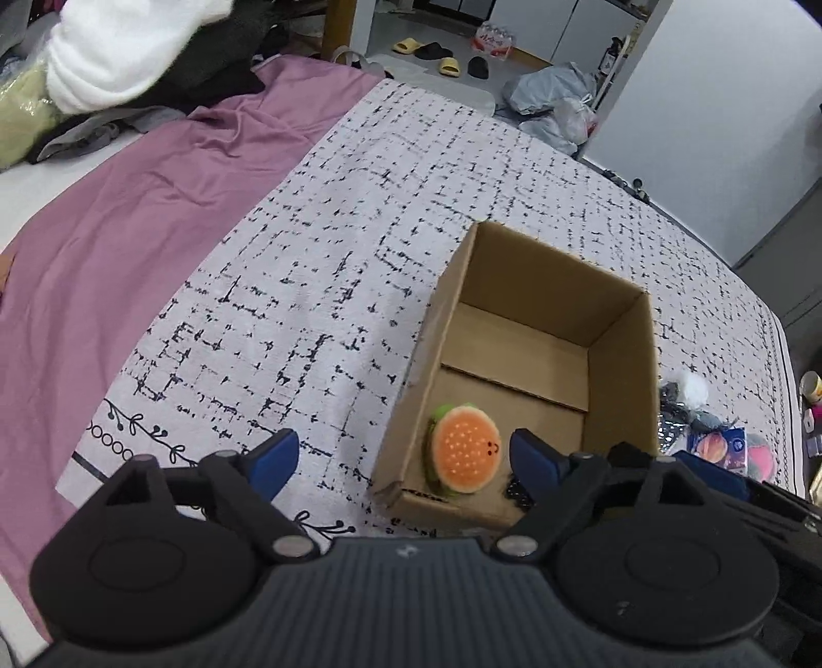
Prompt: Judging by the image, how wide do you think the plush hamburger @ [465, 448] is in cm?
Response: 5 cm.

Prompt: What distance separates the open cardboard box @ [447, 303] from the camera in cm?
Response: 23 cm.

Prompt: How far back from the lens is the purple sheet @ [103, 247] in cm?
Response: 29 cm.

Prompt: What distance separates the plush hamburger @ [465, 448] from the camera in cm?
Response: 23 cm.

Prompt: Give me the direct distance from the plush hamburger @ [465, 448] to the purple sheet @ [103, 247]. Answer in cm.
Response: 39 cm.

